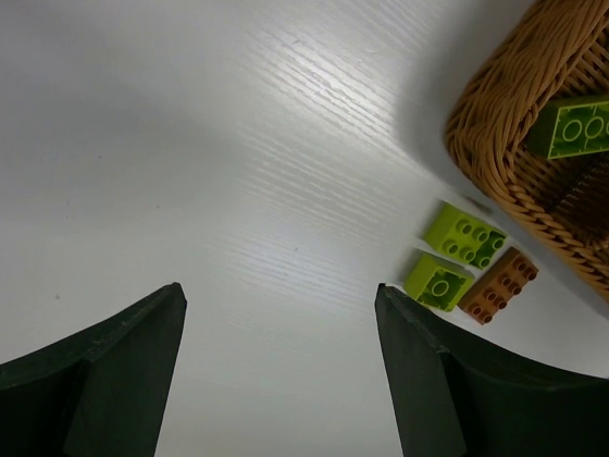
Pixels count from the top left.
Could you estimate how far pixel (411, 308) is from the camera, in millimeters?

117

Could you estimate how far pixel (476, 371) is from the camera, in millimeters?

72

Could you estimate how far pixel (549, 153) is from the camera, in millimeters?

258

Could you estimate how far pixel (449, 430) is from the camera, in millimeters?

81

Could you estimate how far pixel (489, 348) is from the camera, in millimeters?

89

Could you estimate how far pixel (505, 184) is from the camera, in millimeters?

230

